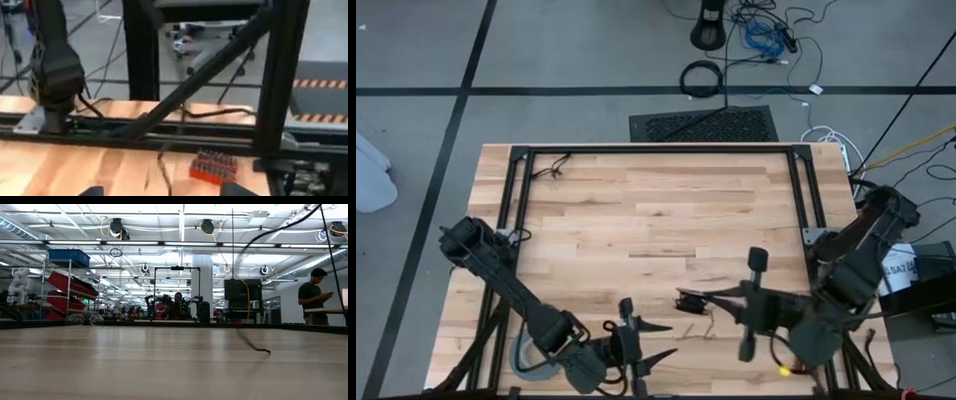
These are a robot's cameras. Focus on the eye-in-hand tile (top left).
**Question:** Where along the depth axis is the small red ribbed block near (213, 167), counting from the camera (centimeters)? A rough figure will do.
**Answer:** 52cm

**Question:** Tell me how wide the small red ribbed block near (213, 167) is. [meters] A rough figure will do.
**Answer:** 0.07m

